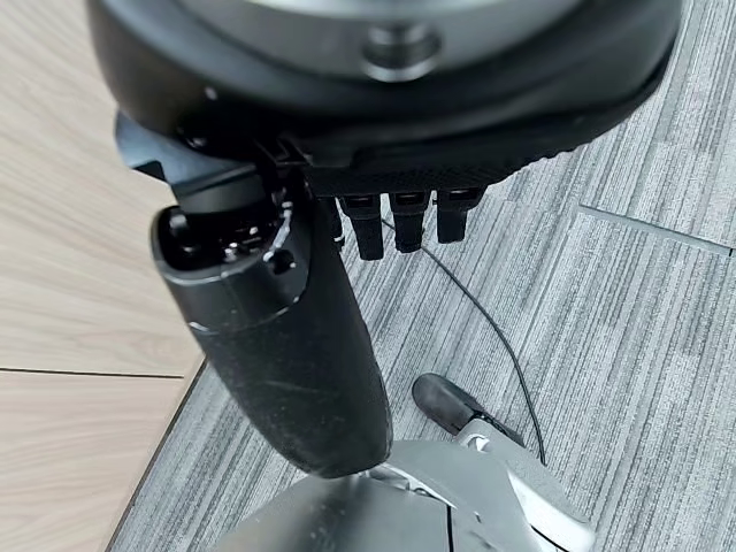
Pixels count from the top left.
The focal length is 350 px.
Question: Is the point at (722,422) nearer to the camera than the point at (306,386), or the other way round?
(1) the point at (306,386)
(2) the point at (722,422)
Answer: (1) the point at (306,386)

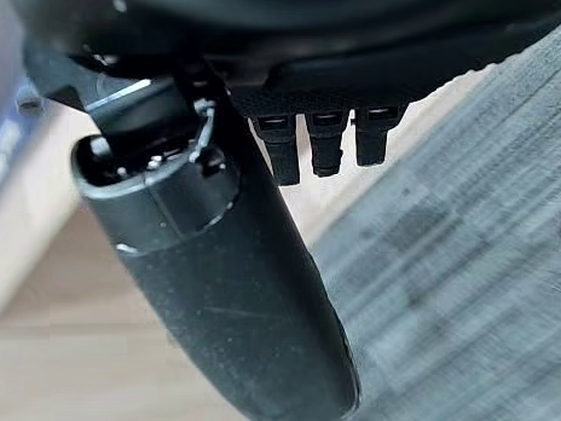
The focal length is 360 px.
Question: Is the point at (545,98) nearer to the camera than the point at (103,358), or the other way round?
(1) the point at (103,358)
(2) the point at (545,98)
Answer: (1) the point at (103,358)

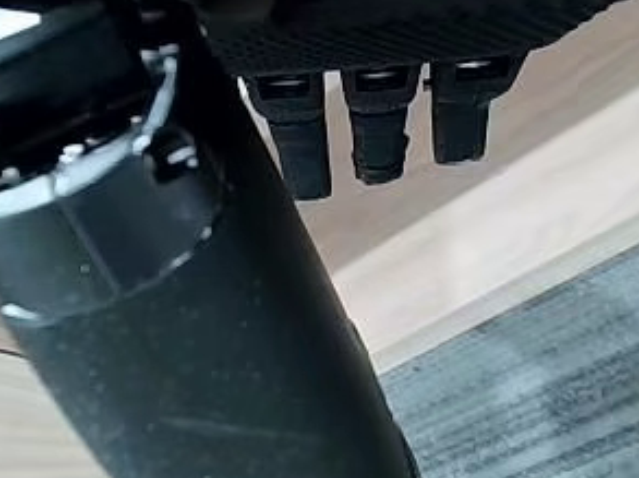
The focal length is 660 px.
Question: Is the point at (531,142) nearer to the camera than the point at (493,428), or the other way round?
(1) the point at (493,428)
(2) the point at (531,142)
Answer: (2) the point at (531,142)

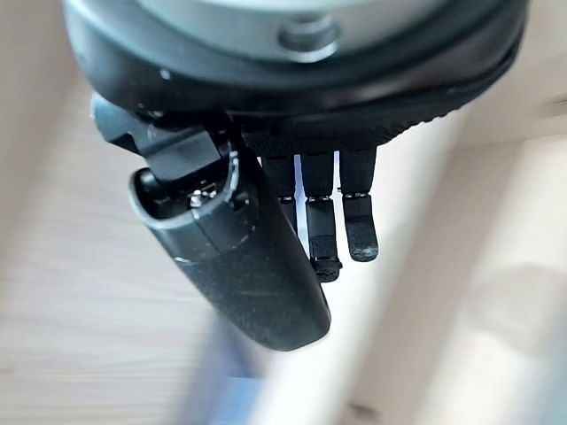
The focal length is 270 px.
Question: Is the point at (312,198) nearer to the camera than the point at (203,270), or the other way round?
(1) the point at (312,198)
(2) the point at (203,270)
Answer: (2) the point at (203,270)

